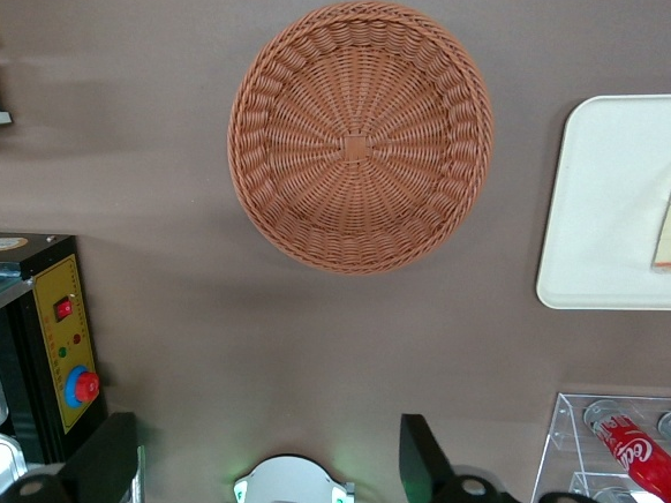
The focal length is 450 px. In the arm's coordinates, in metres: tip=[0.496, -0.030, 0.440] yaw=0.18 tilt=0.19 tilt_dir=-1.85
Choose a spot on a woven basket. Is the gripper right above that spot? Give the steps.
Woven basket: pixel (360, 132)
Where the gripper would land: (321, 206)
Offset right in the picture ≈ 0.047 m
Offset up in the picture ≈ 0.089 m
Picture right, in the arm's axes = (cos(yaw), sin(yaw)) = (cos(0.18), sin(0.18)) = (0.984, 0.179)
Picture up, in the arm's axes = (-sin(yaw), cos(yaw)) = (-0.179, 0.984)
Move = offset right × picture right + offset up × picture up = 0.047 × (0.984, 0.179) + 0.089 × (-0.179, 0.984) = (0.030, 0.096) m
New position = tip + move = (0.496, -0.030) + (0.030, 0.096) = (0.526, 0.066) m
Distance to move = √(0.030² + 0.096²) = 0.101 m
Lined up (within 0.02 m)? 0.101 ≥ 0.02, so no
